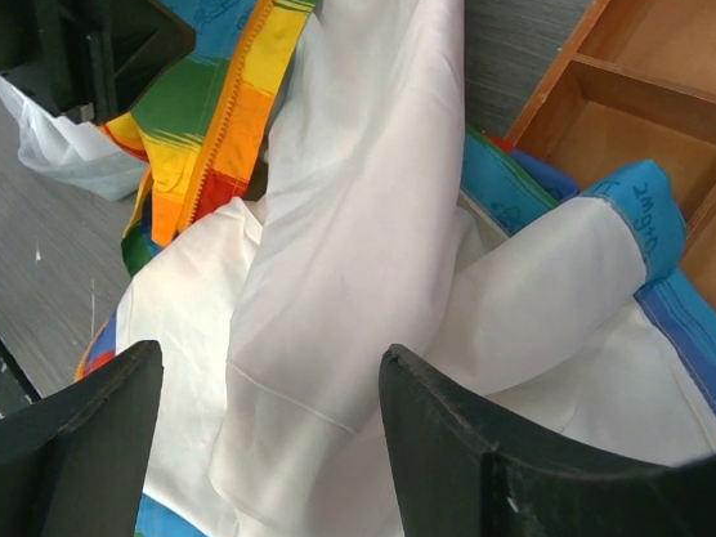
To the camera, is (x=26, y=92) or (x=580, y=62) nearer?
(x=26, y=92)

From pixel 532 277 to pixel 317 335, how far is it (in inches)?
2.88

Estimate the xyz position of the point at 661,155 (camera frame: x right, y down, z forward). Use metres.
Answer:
(0.147, -0.055, 0.299)

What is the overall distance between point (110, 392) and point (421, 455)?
6.1 cm

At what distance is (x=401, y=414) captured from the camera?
0.414ft

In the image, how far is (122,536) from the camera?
0.11 m

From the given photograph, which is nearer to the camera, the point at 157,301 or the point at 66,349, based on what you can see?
the point at 157,301

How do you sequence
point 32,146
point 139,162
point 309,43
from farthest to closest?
1. point 32,146
2. point 139,162
3. point 309,43

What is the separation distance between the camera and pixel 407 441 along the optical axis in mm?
119

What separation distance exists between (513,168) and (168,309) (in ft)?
0.71

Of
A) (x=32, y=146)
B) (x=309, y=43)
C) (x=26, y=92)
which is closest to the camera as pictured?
(x=26, y=92)

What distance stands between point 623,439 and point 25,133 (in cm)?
57.7

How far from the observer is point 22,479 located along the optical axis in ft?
0.21

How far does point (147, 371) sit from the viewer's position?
0.13 meters

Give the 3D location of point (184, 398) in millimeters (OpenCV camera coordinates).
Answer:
(-107, 80, 329)

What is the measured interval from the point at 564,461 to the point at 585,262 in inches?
5.11

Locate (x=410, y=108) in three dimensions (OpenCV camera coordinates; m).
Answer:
(0.018, -0.056, 0.204)

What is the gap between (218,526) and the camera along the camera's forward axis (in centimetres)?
28.2

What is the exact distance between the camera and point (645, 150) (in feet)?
0.99

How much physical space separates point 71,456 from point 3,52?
19.4 cm

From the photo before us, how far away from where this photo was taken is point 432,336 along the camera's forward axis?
16.8cm

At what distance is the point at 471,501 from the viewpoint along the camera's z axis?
0.08m
